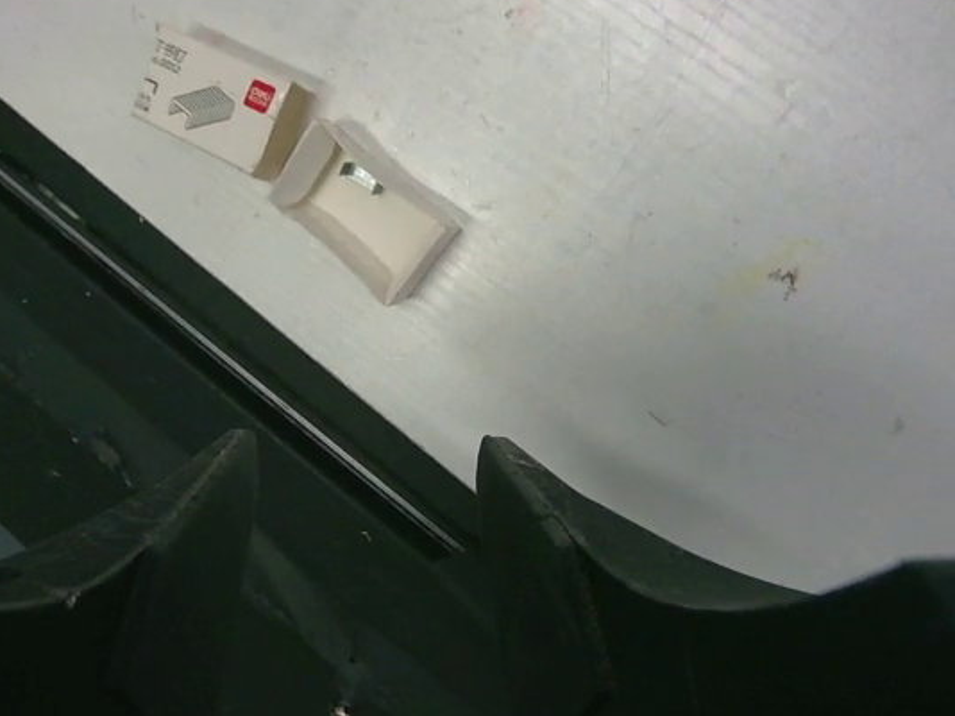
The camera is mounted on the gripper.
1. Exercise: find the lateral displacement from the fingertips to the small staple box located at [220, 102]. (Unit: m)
Estimate: 0.045 m left.
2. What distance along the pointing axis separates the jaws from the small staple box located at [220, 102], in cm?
Roughly 11.5 cm.
